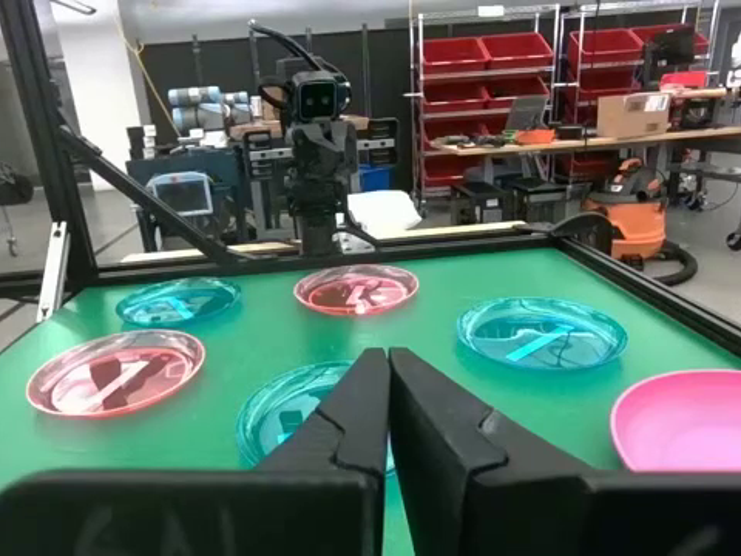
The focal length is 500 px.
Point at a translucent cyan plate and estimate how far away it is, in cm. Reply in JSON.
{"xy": [534, 332], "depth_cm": 50.8}
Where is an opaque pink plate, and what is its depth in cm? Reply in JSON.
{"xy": [698, 419], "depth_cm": 35.3}
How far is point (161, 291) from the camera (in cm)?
67.7
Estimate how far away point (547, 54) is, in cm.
346.3
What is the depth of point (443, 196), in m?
3.632
